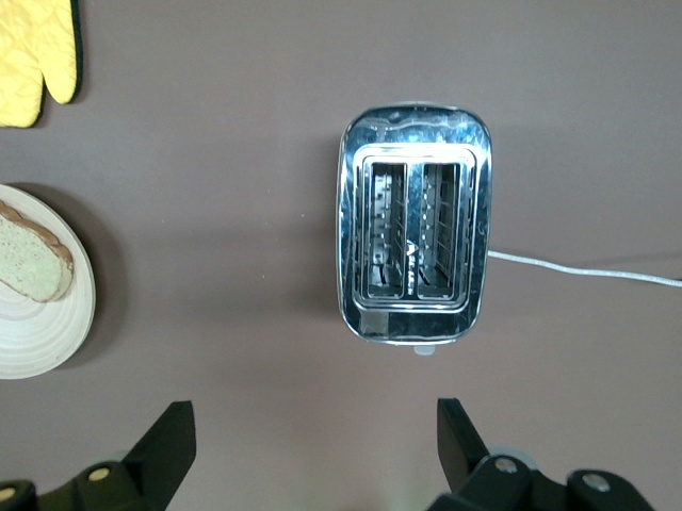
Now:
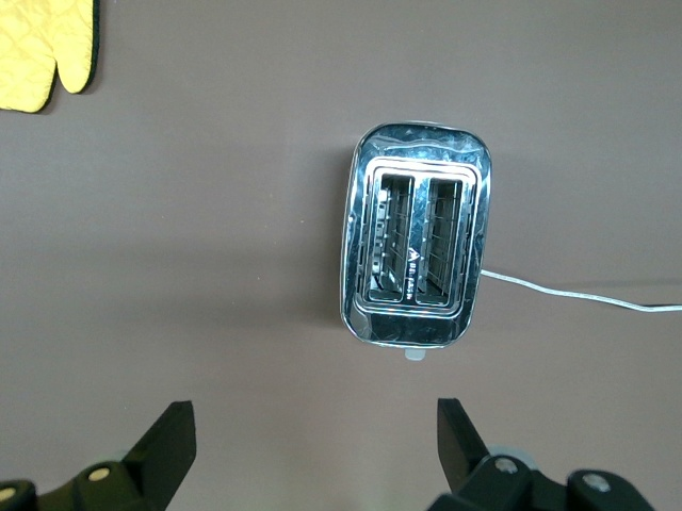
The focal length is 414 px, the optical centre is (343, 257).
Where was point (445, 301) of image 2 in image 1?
[450, 294]
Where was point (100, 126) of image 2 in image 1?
[93, 134]
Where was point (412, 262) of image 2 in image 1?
[411, 255]
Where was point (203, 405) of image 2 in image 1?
[216, 402]
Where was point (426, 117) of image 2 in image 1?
[424, 94]
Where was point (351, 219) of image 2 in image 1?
[342, 214]
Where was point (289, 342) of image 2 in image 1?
[299, 339]
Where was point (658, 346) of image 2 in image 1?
out of view
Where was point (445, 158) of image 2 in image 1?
[439, 140]
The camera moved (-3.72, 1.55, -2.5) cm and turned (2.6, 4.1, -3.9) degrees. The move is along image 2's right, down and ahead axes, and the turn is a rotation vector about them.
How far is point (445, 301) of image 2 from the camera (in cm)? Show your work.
Same point in image 1: (450, 294)
Lens distortion: small
With the camera's turn undone = (450, 294) rotated by (-2.6, -4.1, 3.9) degrees = (416, 318)
Shift in x = 416 - 445 = -29 px
Pixels from centre = 416 - 343 = 73 px
Depth = (focal length · move right - pixels from centre · move ahead) / shift = (414 · (-3.72) - 73 · (-2.5)) / (-29) = (-1540.08 - (-182.5)) / (-29) = -1357.58 / (-29) = 46.8 cm
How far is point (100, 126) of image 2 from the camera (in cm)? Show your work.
Same point in image 1: (93, 134)
Lens distortion: small
With the camera's turn undone = (93, 134) rotated by (-2.6, -4.1, 3.9) degrees = (63, 131)
Shift in x = 63 - 100 = -37 px
Pixels from centre = 63 - 343 = -280 px
Depth = (focal length · move right - pixels from centre · move ahead) / shift = (414 · (-3.72) - (-280) · (-2.5)) / (-37) = (-1540.08 - 700) / (-37) = -2240.08 / (-37) = 60.5 cm
